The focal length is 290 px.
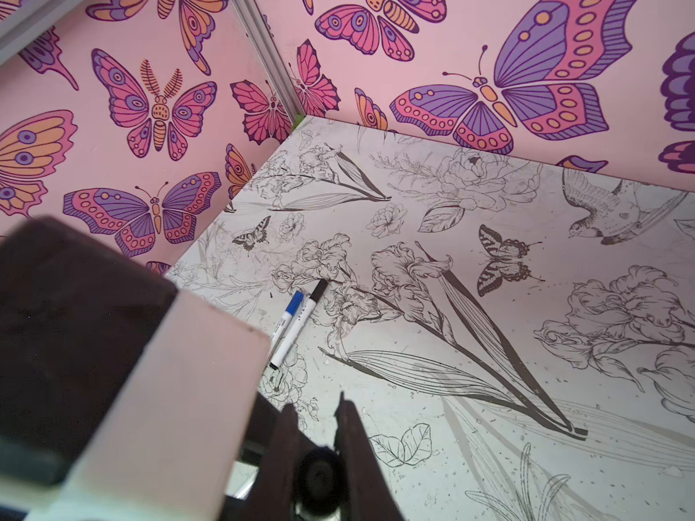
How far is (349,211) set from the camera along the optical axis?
0.50 metres

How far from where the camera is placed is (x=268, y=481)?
0.06 metres

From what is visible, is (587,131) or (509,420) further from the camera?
(587,131)

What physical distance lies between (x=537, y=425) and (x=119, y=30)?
2.512 ft

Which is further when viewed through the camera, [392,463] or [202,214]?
[202,214]

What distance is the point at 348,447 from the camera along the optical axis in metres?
0.07

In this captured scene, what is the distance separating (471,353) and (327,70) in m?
0.54

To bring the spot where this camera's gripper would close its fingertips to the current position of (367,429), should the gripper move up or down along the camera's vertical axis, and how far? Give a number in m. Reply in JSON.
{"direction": "down", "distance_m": 0.127}

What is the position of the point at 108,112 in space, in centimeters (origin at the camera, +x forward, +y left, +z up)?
(47.3, 42.6, 24.7)

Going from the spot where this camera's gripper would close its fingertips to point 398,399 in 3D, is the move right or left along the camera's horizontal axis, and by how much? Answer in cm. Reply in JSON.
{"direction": "right", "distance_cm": 6.6}

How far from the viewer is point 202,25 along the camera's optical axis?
1.735 ft

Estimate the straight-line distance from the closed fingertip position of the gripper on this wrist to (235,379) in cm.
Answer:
5.4

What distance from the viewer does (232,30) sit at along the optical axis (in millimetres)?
571

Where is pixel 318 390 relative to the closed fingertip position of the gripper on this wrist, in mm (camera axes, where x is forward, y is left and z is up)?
(277, 27, -105)

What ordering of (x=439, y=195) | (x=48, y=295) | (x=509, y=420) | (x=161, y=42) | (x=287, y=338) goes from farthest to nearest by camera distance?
(x=161, y=42), (x=439, y=195), (x=287, y=338), (x=509, y=420), (x=48, y=295)

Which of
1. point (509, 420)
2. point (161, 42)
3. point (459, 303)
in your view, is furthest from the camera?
point (161, 42)

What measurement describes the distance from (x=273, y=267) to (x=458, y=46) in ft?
1.32

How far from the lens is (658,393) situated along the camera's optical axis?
0.29 meters

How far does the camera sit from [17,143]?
40.4 centimetres

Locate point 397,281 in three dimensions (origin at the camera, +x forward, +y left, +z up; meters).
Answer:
(0.413, -0.066, -0.027)

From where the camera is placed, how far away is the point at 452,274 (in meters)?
0.39

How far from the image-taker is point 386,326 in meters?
0.39

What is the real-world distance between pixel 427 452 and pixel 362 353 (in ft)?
0.38

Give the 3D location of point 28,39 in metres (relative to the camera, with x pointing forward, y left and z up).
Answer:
(0.358, 0.449, 0.291)

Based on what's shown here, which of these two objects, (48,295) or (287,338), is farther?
(287,338)

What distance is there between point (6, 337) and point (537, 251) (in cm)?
43.4

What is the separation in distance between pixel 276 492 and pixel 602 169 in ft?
1.66
